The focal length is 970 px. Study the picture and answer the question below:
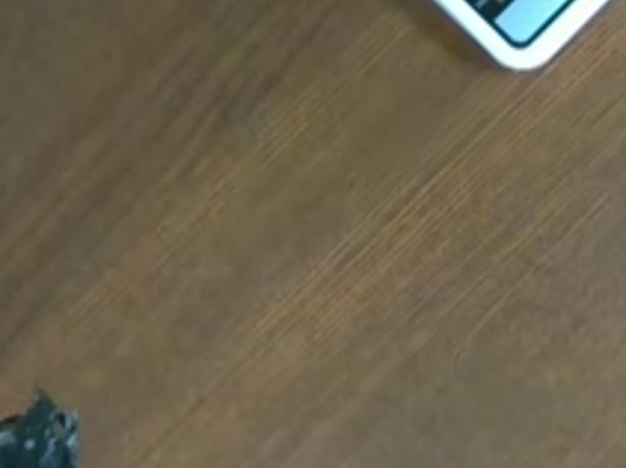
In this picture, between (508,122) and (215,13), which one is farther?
(215,13)

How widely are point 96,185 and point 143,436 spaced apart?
8.8 cm

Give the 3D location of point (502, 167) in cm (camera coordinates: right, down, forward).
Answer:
(6.5, -2.3, 32.5)

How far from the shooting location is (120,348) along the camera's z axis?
1.174 ft

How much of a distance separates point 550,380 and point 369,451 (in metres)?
0.065

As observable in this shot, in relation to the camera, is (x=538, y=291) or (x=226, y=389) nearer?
(x=538, y=291)

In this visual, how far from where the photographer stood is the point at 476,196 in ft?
1.073

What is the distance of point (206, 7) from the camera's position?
35.4 centimetres

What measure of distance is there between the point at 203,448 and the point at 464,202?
0.396 feet

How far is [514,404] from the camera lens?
1.058ft

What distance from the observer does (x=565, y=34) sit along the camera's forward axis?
307mm

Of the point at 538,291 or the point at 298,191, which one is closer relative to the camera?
the point at 538,291

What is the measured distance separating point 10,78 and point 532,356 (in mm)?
210

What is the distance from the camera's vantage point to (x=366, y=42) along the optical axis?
0.339m

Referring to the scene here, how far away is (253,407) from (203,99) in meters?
0.108

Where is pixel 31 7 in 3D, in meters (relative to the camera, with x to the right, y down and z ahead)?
(-0.098, -0.083, 0.371)

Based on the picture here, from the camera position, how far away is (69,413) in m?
0.362

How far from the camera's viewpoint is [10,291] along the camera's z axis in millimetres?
369

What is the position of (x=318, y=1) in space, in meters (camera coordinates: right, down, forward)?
(0.003, -0.082, 0.343)

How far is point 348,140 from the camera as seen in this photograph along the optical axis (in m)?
0.339

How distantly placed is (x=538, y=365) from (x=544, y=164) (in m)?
0.068
